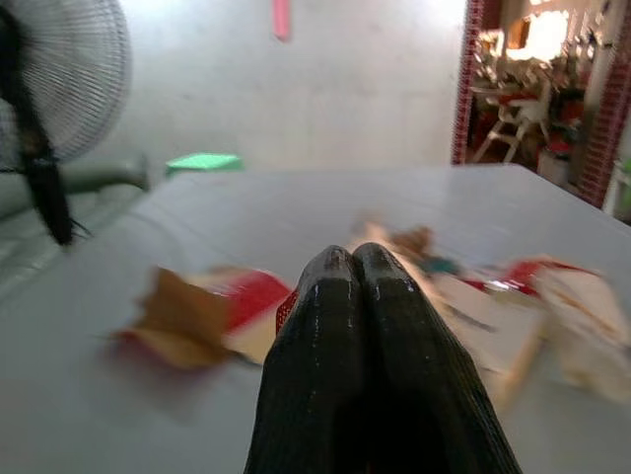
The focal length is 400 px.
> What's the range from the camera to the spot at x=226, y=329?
~317 mm.
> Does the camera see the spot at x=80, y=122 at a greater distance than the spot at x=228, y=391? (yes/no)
Yes.
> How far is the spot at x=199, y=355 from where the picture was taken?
~306 mm.
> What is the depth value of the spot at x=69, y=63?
~674 mm.
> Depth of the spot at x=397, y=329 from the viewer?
~63 mm.
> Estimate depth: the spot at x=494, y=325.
~326 mm.
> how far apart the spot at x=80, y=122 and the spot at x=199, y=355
~613 mm.
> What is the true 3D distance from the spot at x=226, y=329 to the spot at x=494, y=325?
~218 mm.
